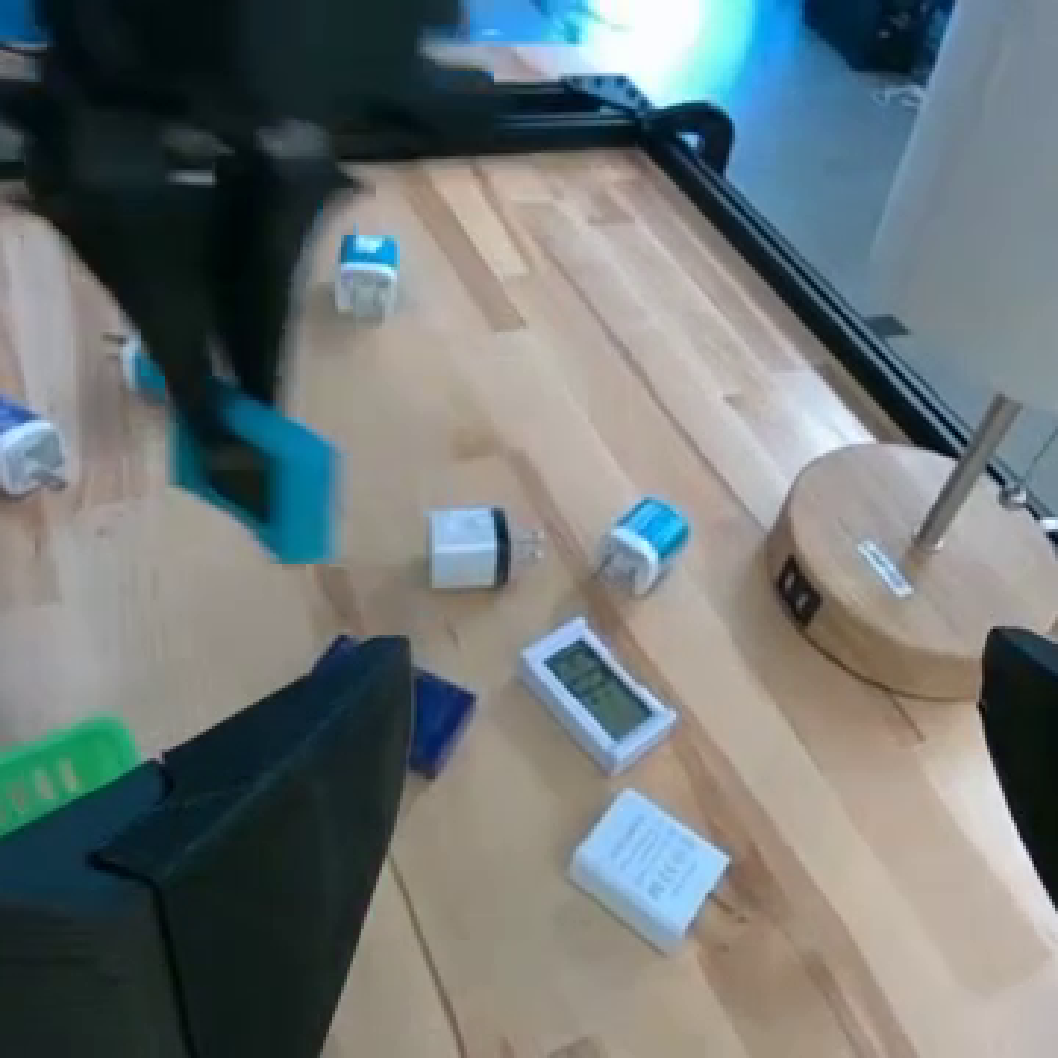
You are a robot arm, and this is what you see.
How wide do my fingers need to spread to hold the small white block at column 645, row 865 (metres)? Approximately 0.046 m
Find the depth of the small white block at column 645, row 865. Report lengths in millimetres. Approximately 337 mm
